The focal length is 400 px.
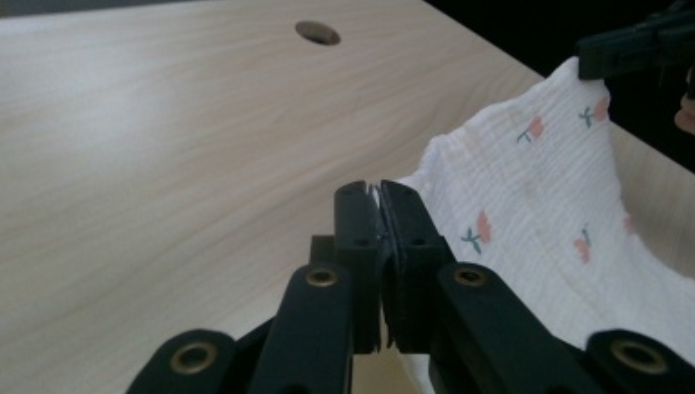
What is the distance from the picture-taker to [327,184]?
26.6 cm

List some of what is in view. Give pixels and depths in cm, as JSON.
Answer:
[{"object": "cloth", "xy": [532, 207], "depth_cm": 25.7}]

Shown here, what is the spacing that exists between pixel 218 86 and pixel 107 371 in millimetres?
210

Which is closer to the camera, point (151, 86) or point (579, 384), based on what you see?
point (579, 384)

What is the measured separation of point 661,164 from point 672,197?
6.2 cm

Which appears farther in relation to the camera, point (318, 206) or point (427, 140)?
point (427, 140)

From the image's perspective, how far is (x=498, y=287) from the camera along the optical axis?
0.224 ft

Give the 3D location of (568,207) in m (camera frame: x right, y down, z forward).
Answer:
(0.153, 0.007, 0.277)

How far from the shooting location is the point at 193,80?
0.294m

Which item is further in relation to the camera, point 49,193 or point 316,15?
point 316,15

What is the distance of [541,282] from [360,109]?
0.622ft

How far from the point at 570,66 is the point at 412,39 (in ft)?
0.789

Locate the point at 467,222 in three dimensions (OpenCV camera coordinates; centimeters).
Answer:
(6.3, 1.3, 20.8)

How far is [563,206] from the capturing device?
0.274 metres

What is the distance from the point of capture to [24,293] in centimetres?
16.6

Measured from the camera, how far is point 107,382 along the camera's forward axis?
6.12 inches

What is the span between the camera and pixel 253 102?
0.298 metres

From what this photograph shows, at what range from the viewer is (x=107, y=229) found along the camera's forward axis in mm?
196
